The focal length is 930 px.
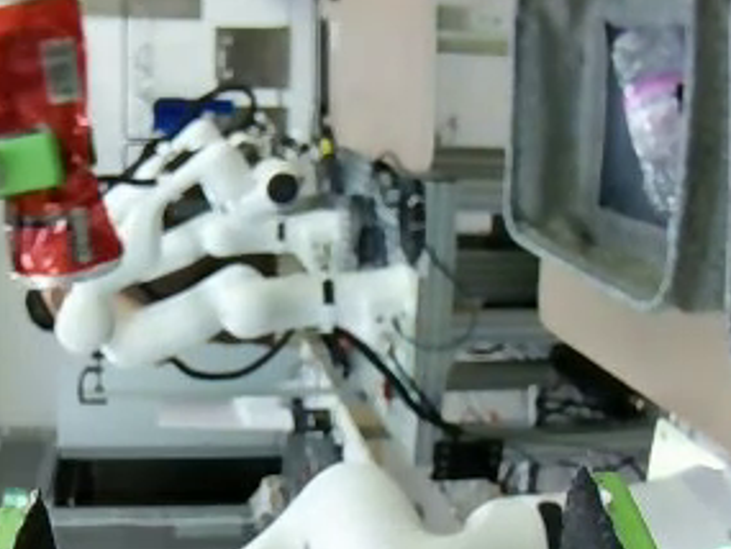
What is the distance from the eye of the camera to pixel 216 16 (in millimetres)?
5919

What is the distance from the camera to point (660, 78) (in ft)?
2.097

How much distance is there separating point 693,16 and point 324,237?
1920 millimetres

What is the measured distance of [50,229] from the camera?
39.0 cm

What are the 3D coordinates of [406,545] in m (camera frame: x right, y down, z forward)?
(0.036, 0.218, 0.741)

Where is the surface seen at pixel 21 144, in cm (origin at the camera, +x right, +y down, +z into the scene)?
(-14.2, -5.4, 37.0)

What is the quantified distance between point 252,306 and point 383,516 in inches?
42.67

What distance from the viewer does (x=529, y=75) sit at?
0.807 m

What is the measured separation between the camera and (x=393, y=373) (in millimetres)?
1905

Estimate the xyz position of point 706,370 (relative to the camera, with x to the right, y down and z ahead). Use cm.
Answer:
(24.9, 6.9, 65.4)

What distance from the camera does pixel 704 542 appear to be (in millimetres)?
806

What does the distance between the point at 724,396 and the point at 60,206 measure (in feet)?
1.542

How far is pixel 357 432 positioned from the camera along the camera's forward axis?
2.250 m

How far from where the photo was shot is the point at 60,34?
1.242 ft

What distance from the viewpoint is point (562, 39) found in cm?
80.6
